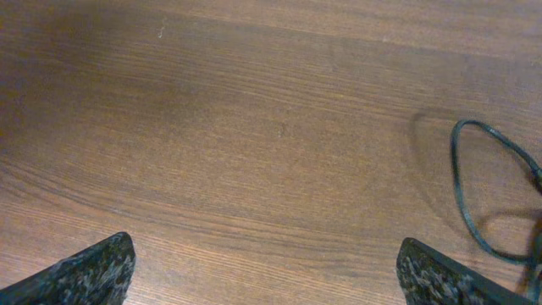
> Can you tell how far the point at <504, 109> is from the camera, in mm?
306 mm
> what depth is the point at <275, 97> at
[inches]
13 in
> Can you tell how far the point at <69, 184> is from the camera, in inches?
12 in
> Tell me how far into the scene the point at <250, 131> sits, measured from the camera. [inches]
12 in
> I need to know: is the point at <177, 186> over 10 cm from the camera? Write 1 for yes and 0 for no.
1
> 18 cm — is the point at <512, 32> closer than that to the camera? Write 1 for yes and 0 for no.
0
